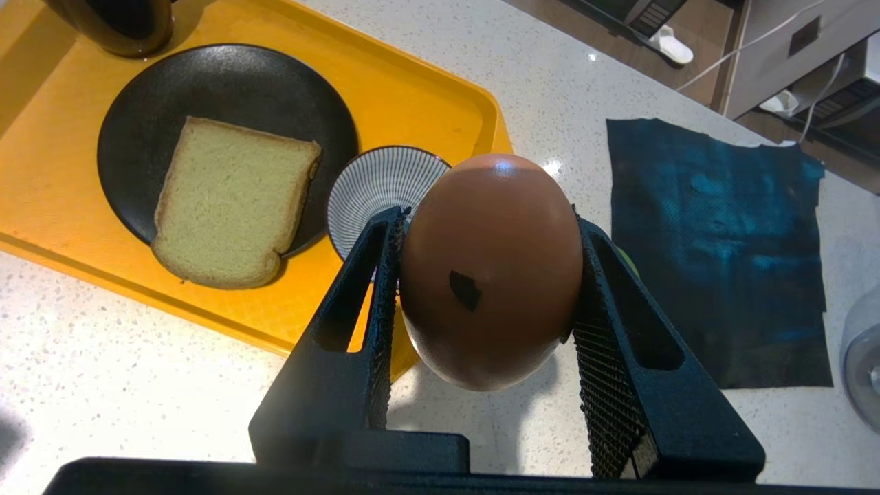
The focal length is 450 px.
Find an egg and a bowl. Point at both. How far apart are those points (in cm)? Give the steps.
Egg: at (491, 267), depth: about 9.0 cm
Bowl: at (375, 185), depth: about 37.5 cm
Gap across the image: about 8.7 cm
Depth gap = 37.5 - 9.0 = 28.5 cm
Distance = sqrt(gap across the image^2 + depth gap^2) = sqrt(8.7^2 + 28.5^2) = 29.8 cm
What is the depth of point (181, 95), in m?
0.372
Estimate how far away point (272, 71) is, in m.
0.393
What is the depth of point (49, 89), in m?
0.365
